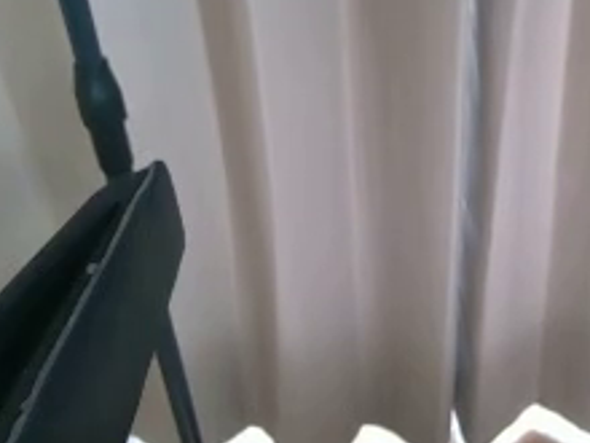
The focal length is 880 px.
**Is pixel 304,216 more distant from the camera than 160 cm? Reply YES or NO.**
NO

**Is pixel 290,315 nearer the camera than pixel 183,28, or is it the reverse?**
Pixel 183,28

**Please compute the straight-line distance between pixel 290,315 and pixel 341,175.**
19.8 cm

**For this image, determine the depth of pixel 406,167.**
99.9 cm

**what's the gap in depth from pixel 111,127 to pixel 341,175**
33.5 cm

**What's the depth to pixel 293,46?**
89.0 cm

